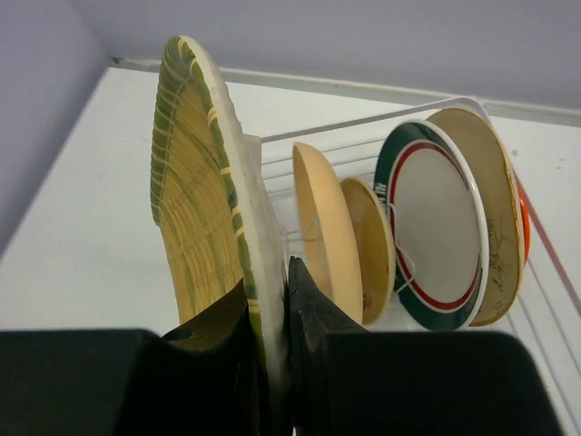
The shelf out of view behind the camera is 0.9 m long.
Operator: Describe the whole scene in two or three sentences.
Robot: A white wire rack stands on a pale surface and holds several plates upright, some tan and one white with dark green and red rings. In the foreground, black gripper fingers are at a large yellowish plate with a green patterned rim. A plain greyish wall is behind the surface.
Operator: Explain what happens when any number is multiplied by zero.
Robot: The result is always zero.
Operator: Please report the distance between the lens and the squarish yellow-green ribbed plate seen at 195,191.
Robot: Close to 8.0 inches.
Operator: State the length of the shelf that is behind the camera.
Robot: 0.9 m
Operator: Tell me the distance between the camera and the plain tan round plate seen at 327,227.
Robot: The depth is 9.8 inches.
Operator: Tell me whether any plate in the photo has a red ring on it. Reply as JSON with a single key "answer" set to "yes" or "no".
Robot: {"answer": "yes"}
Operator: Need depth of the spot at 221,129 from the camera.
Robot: Estimated at 4.0 inches.
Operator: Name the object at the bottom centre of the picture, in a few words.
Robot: a black gripper
